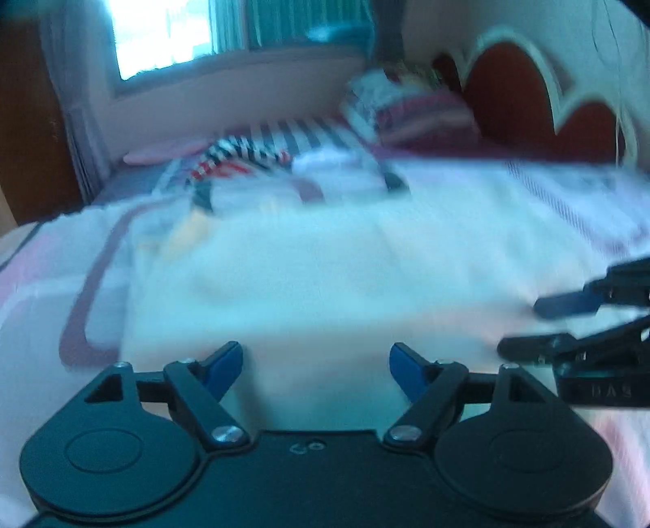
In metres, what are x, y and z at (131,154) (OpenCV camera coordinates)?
(-1.032, -0.665, 1.333)

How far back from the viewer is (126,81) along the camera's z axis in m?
1.278

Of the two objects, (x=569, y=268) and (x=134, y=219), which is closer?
(x=569, y=268)

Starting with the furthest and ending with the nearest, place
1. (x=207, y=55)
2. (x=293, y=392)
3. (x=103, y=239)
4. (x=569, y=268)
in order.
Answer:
1. (x=207, y=55)
2. (x=103, y=239)
3. (x=569, y=268)
4. (x=293, y=392)

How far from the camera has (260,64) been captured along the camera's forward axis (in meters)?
1.447

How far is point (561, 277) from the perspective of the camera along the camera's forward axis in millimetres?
212

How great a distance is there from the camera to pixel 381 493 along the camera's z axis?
44 mm

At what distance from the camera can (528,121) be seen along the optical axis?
980 millimetres

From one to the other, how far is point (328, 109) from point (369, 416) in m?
1.907

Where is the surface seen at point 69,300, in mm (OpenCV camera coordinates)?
(-242, 24, 219)

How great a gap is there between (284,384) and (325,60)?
75.27 inches

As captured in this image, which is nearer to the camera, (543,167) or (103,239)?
(103,239)

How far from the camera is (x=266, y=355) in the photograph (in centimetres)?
17.6

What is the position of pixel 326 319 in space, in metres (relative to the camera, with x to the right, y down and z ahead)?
(0.005, 0.028, 0.195)

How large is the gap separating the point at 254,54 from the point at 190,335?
1.838m

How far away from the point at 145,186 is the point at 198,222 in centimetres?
107.0

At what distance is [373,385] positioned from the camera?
159 millimetres

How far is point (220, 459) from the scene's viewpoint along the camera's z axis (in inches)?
2.04

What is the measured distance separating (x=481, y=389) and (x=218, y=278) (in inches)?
7.81

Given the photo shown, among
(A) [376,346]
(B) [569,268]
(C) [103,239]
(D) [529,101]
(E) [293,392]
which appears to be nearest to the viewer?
(E) [293,392]

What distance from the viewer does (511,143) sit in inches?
44.57

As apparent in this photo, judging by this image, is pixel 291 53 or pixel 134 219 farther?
pixel 291 53

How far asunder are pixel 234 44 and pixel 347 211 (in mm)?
1811
